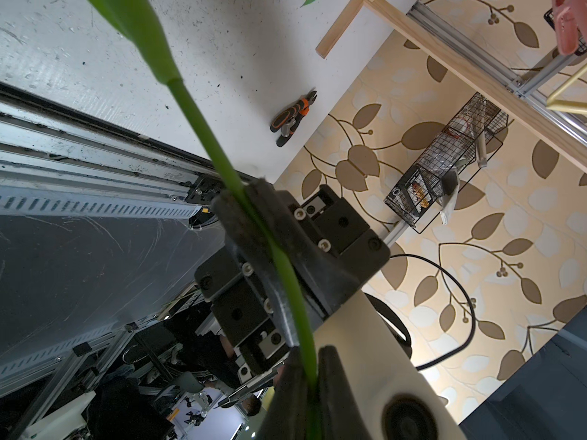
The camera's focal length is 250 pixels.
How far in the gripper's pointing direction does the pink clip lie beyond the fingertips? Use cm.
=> Estimated 18.5 centimeters.
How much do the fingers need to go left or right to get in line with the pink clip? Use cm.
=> Roughly 21.3 centimeters right.
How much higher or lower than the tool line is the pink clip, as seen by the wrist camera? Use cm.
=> About 13.7 centimeters up.
